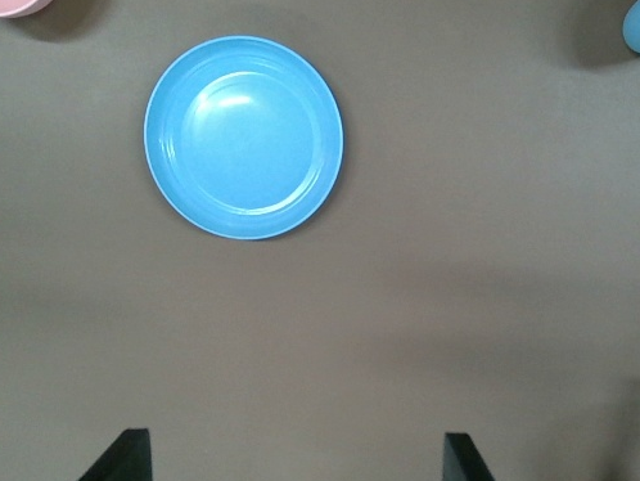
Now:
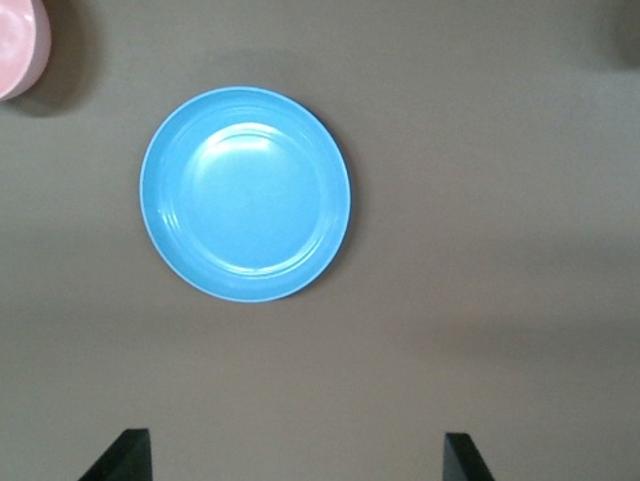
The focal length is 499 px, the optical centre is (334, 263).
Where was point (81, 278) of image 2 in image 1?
[69, 205]
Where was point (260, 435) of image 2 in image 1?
[231, 369]
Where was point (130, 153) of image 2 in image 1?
[134, 88]
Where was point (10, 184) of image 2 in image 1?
[5, 104]
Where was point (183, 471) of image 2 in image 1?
[151, 402]
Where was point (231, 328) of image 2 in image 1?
[215, 265]
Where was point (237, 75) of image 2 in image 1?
[247, 26]
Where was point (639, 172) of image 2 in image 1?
[583, 157]
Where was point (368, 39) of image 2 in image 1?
[370, 11]
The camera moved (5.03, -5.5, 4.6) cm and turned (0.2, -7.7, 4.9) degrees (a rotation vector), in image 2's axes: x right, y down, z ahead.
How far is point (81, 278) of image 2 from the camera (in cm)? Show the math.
Match in image 1: (69, 205)
Lens distortion: small
Without the rotation = (69, 205) rotated by (-0.2, 7.7, -4.9) degrees = (146, 229)
Disparity in x = 146 - 81 = 65 px
Pixels from centre = 146 - 334 = -188 px
Depth = (focal length * move right - pixels from centre * move ahead) / disparity = (499 * 5.03 - (-188) * 4.6) / 65 = (2509.97 - (-864.8)) / 65 = 3374.77 / 65 = 51.9 cm
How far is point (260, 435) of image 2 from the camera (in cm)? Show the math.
Match in image 1: (231, 369)
Lens distortion: small
Without the rotation = (231, 369) rotated by (-0.2, 7.7, -4.9) degrees = (309, 374)
Disparity in y = 374 - 435 = -61 px
Pixels from centre = 374 - 263 = 111 px
Depth = (focal length * move down - pixels from centre * move ahead) / disparity = (499 * (-5.5) - 111 * 4.6) / (-61) = (-2744.5 - 510.6) / (-61) = -3255.1 / (-61) = 53.4 cm
